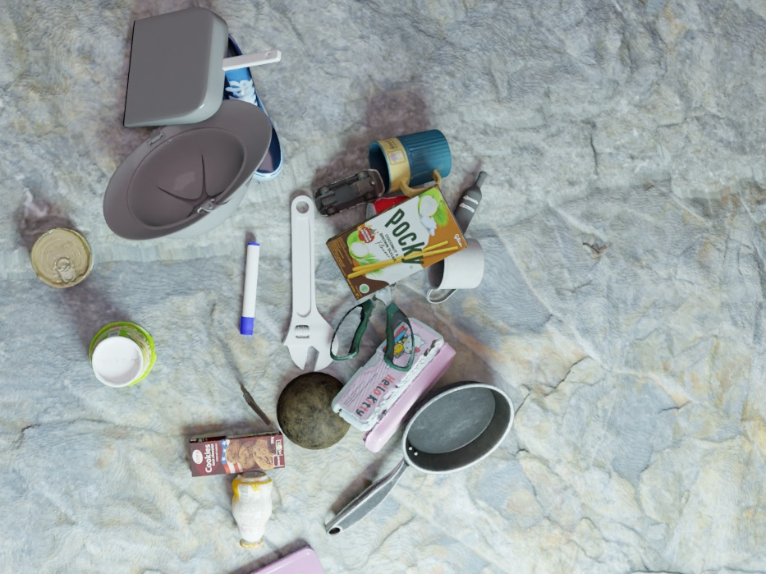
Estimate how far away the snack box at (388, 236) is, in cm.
113.1
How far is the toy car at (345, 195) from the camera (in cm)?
117.0
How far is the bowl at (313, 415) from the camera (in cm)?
116.0
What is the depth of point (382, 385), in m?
1.122
